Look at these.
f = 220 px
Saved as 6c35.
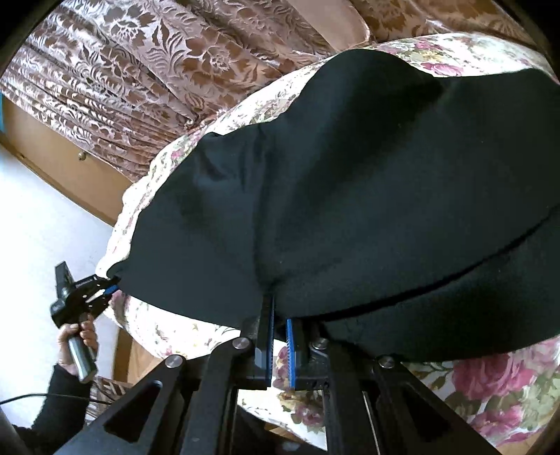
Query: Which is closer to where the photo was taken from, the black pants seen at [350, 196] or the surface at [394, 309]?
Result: The surface at [394, 309]
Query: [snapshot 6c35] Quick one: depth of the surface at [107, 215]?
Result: Around 139.9 centimeters
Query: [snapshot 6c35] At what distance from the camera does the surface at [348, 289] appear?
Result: Around 10.4 centimeters
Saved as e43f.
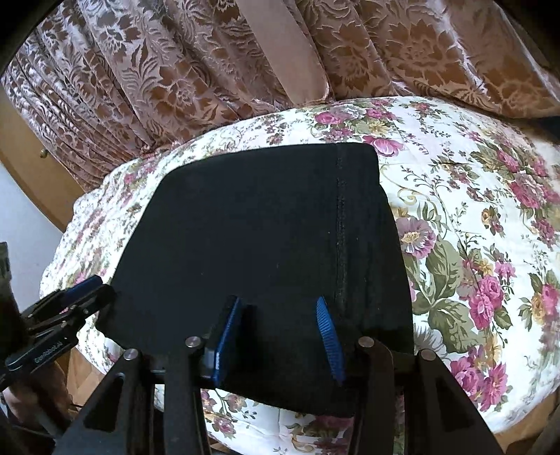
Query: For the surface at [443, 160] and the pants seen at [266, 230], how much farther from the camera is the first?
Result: Around 7.6 centimeters
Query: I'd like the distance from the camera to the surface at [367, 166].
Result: Around 15.6 centimeters
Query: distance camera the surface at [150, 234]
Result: Around 20.4 centimeters
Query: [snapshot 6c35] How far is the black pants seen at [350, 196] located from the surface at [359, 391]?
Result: Around 10.4 centimeters
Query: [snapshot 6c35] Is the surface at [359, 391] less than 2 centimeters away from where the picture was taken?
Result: Nope
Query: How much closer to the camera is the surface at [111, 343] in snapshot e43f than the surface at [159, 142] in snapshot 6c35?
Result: 45.5 centimeters
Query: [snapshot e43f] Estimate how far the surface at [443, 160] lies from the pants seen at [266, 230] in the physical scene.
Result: Around 28.7 centimeters
